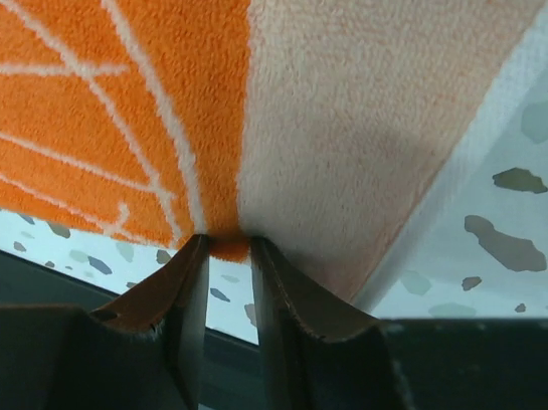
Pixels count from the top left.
What lateral correction lines the TCP up with the towel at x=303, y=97 in centimeters? Roughly is fine. Answer in JSON. Count right as positive.
Answer:
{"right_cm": 2}
